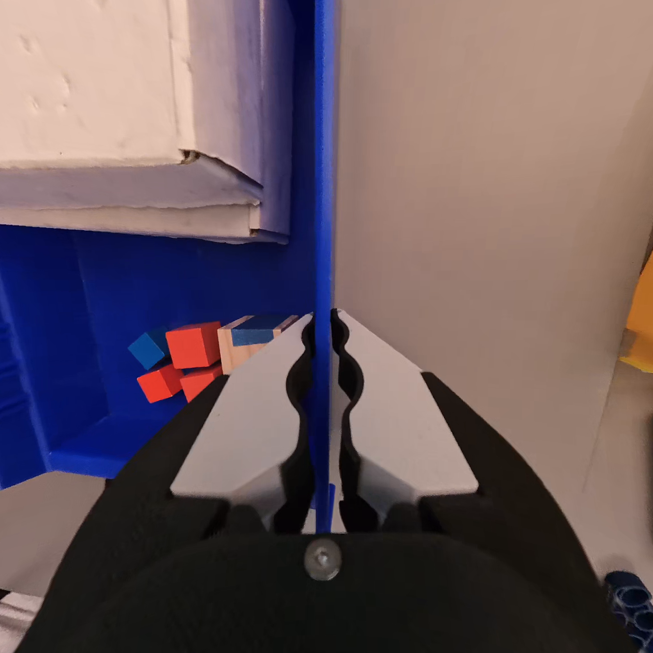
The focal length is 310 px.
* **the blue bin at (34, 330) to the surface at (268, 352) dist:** 19.2 cm
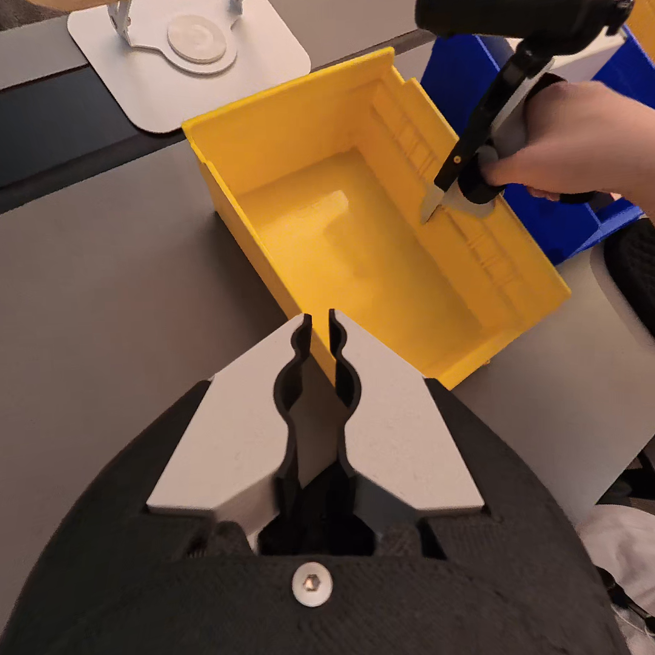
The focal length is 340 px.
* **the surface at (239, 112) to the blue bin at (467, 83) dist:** 26.5 cm
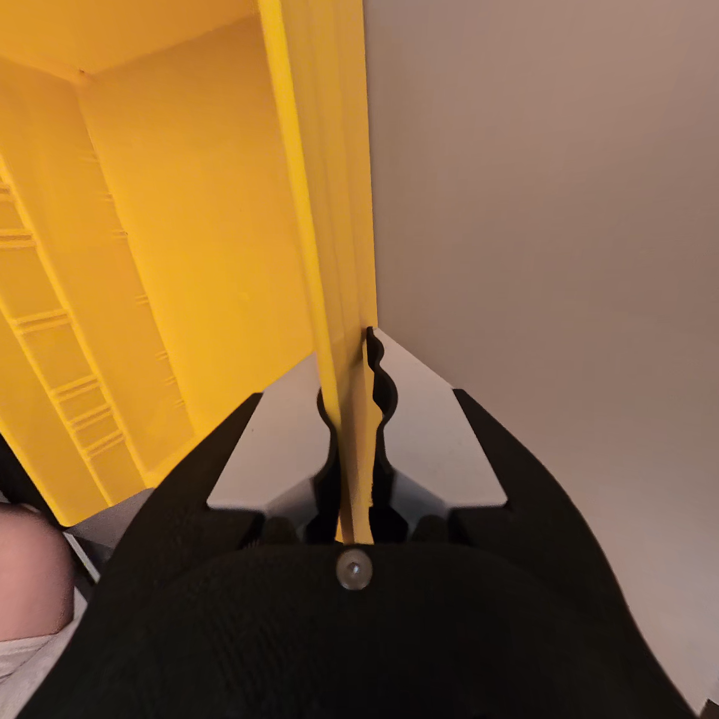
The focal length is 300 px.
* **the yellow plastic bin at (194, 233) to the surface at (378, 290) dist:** 12.4 cm
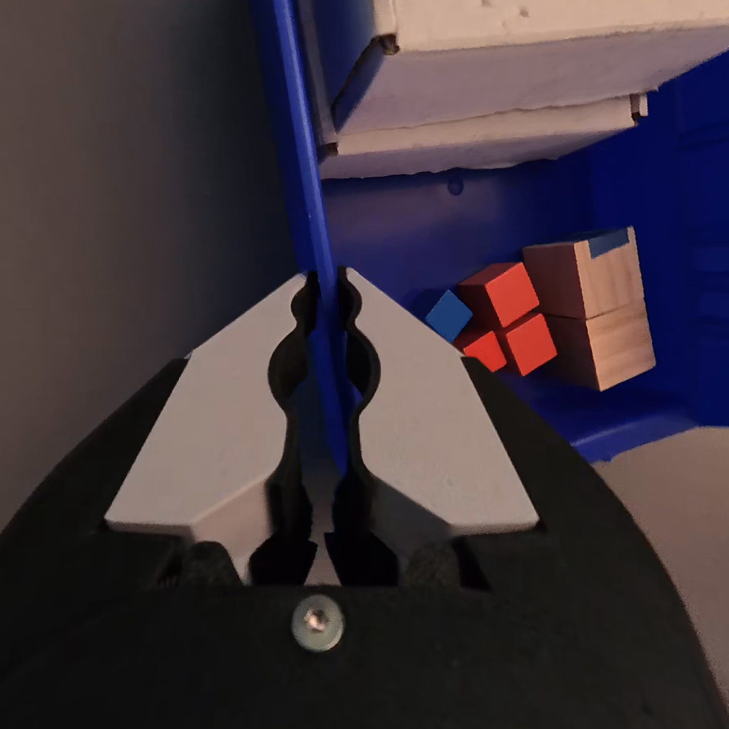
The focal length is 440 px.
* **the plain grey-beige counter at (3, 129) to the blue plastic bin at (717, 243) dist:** 32.3 cm
